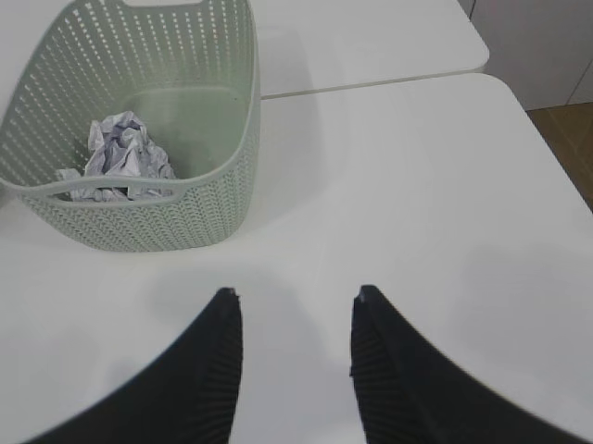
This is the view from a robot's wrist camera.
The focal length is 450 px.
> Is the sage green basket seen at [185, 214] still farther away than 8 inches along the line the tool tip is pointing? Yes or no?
No.
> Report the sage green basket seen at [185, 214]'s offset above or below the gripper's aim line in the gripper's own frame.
Down: 1.8 inches.
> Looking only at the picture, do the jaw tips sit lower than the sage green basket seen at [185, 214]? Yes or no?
Yes.
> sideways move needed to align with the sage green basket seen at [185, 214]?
Left: 2.4 inches.
